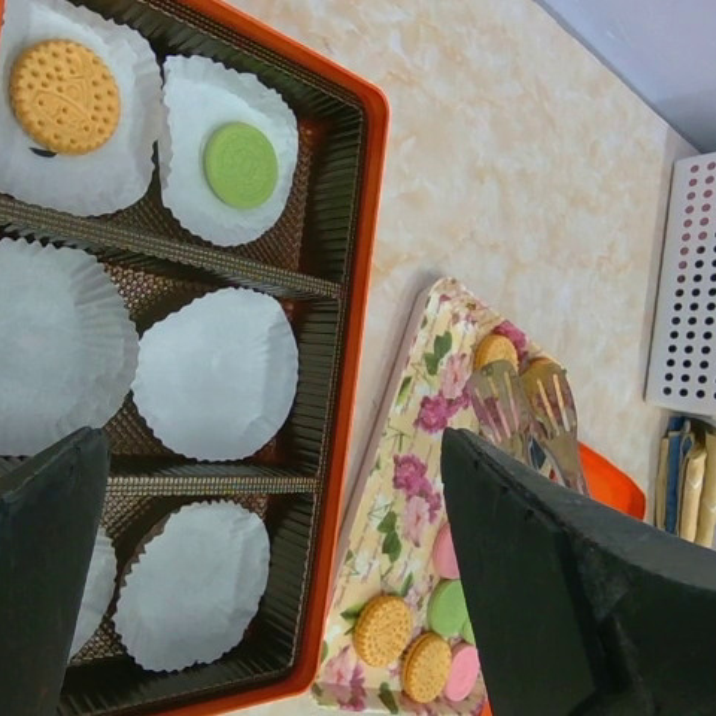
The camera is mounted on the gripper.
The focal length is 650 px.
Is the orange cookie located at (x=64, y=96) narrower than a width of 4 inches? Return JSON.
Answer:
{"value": true}
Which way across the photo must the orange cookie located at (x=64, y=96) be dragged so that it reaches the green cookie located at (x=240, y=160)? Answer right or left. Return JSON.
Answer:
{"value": "right"}
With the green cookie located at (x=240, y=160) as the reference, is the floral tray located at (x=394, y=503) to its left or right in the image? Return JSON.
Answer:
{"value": "right"}
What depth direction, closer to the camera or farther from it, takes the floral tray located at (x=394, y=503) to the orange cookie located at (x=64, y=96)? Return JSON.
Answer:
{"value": "closer"}
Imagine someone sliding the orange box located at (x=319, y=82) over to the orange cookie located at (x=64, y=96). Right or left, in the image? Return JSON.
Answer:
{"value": "left"}
